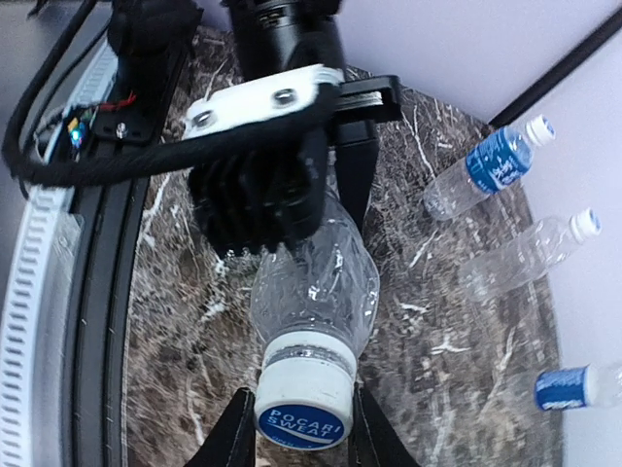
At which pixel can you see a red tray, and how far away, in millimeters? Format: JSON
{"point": null, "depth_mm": null}
Checking: how far is the cap at pixel 302,407 from my camera right now? In millimeters, please. Format: JSON
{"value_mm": 79}
Need the farther of the surface at 446,217 and the surface at 293,274 from the camera. Format: JSON
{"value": "surface at 446,217"}
